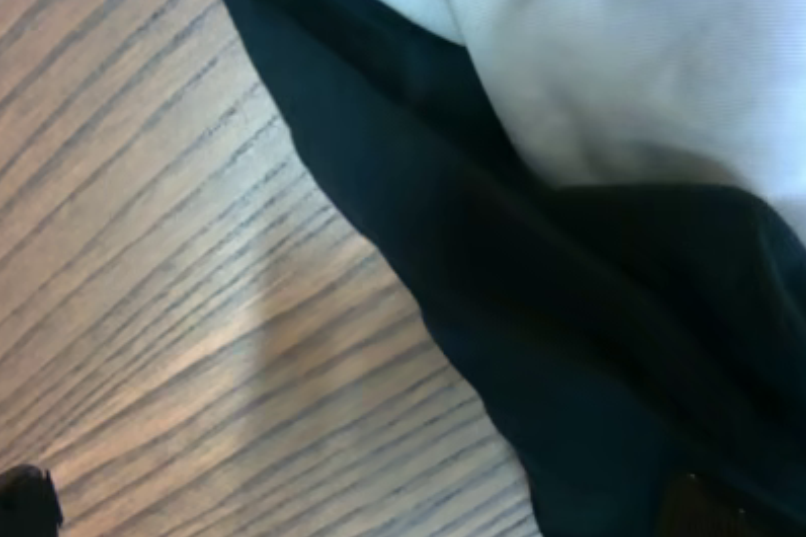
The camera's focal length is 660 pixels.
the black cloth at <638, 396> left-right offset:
5.1cm right
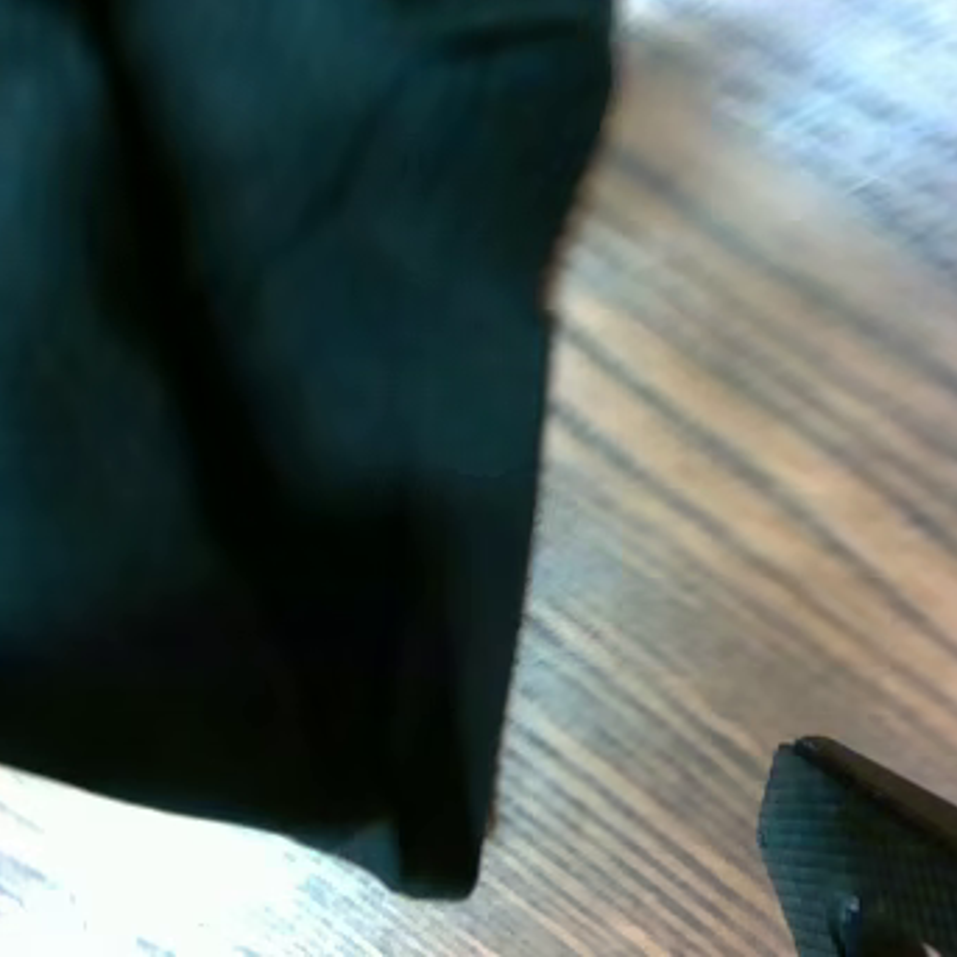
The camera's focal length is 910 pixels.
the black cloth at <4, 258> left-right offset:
5.6cm left
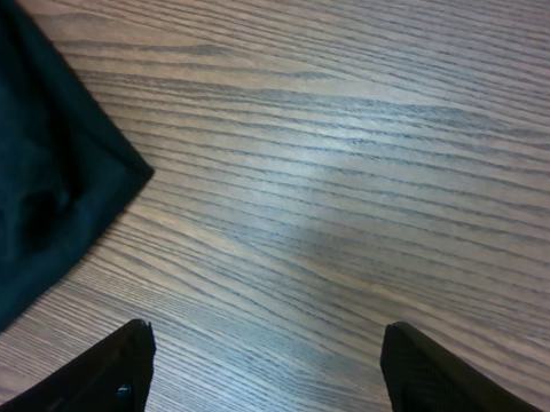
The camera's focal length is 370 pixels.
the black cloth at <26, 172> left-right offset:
16.4cm left
